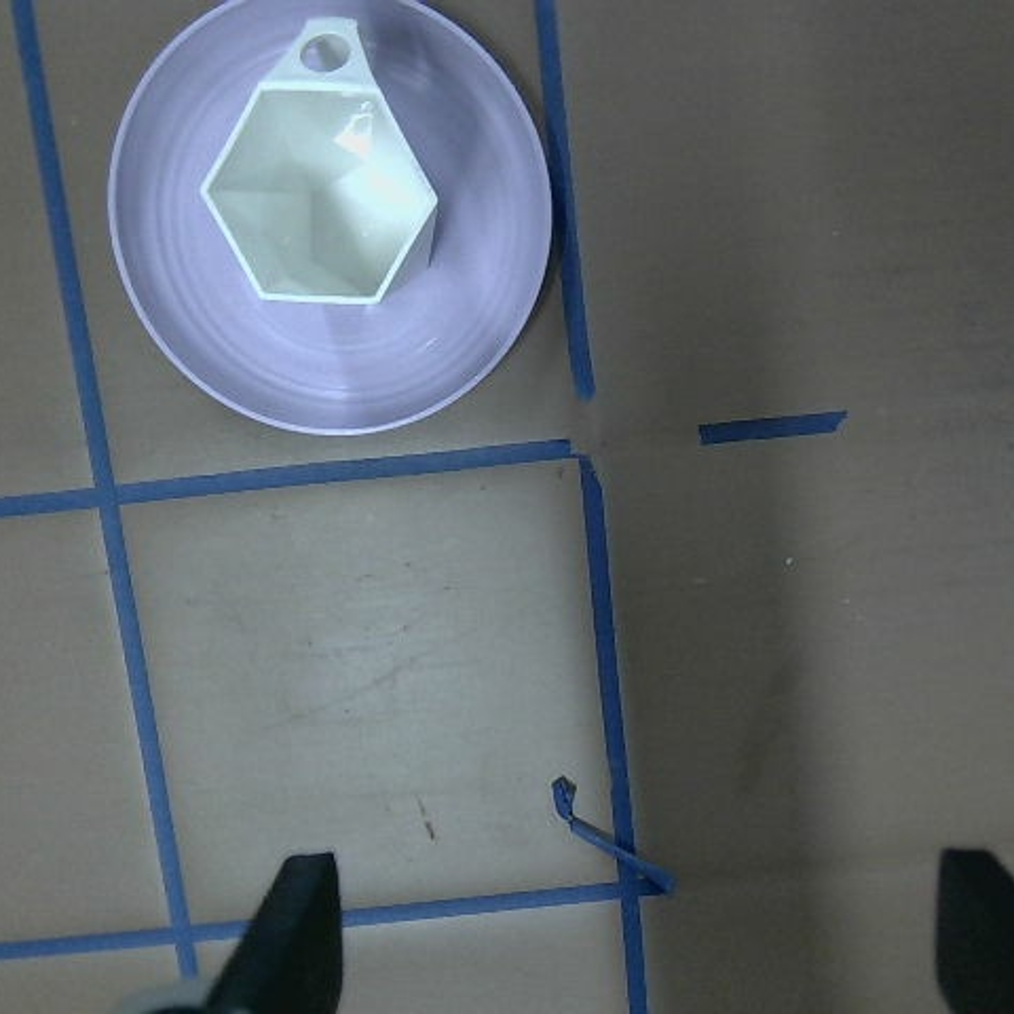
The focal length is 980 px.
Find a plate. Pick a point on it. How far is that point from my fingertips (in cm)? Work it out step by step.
Where the fingertips would meet: at (643, 861), depth: about 16.0 cm
Plate: at (311, 381), depth: about 47.3 cm
Forward = object depth - fingertip depth = 47.3 - 16.0 = 31.3 cm
Right of the fingertips: about -13.7 cm
Down from the fingertips: about -11.9 cm
Straight-line distance = sqrt(forward^2 + right^2 + down^2) = sqrt(31.3^2 + (-13.7)^2 + (-11.9)^2) = 36.2 cm
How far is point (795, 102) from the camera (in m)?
0.464
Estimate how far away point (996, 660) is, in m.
0.511
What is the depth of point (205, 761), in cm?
51.0
